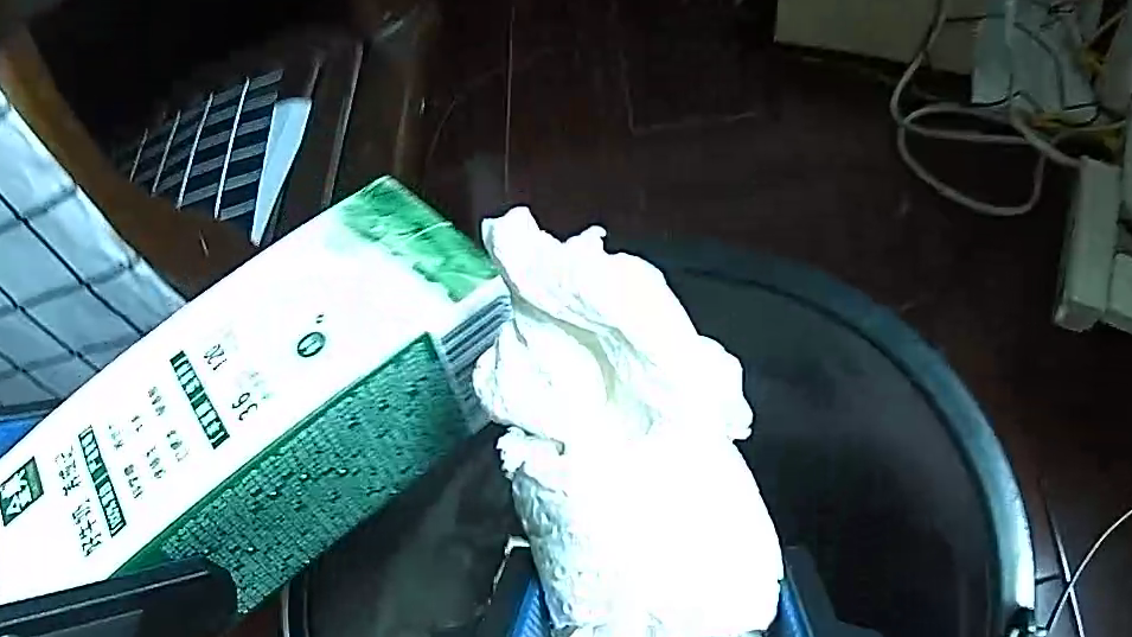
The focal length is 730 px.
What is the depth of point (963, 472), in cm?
21.6
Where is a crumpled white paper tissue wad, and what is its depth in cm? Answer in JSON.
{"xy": [634, 469], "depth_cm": 9.6}
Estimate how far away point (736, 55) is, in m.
0.67
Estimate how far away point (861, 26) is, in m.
0.60
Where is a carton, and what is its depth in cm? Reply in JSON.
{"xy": [255, 397], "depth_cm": 12.0}
